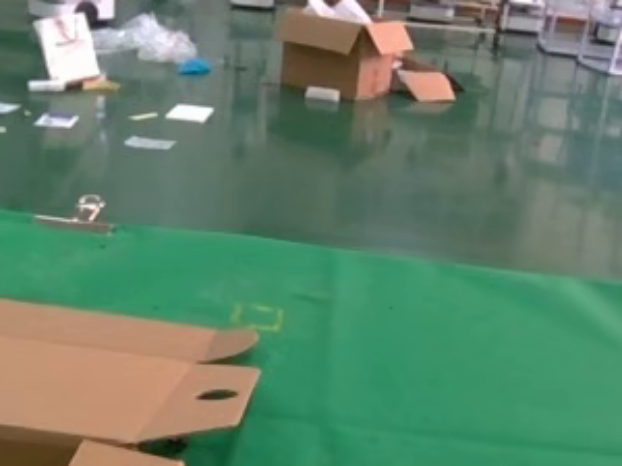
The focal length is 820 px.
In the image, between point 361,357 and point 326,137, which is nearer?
point 361,357

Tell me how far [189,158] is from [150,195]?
0.447 metres

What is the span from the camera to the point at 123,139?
11.664 ft

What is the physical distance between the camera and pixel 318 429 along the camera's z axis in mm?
501

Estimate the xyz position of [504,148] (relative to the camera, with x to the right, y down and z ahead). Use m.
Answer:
(0.917, -0.402, 3.898)

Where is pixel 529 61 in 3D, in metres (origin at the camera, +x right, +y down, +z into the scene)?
(1.463, -1.153, 5.522)

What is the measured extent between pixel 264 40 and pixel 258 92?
1.250 m

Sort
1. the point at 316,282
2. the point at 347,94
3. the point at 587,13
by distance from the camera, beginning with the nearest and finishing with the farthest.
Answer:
the point at 316,282 → the point at 347,94 → the point at 587,13

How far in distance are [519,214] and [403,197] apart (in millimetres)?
453

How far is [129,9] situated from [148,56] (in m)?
1.080

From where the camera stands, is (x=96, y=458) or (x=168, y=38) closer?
(x=96, y=458)

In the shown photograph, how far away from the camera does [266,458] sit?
470mm

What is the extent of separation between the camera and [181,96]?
4214mm

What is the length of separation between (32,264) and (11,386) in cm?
23.0

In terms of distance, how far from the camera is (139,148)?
11.457ft

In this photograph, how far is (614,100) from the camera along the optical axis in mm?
4814

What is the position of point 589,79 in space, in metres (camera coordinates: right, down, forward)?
(1.768, -0.973, 5.225)

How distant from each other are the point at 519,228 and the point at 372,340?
100.50 inches

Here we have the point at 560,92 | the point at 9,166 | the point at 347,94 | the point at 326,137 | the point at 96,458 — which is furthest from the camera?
the point at 560,92

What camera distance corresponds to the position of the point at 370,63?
168.90 inches

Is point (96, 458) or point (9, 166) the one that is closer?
point (96, 458)

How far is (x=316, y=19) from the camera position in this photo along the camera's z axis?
4229 millimetres

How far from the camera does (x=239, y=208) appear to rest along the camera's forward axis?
9.897ft
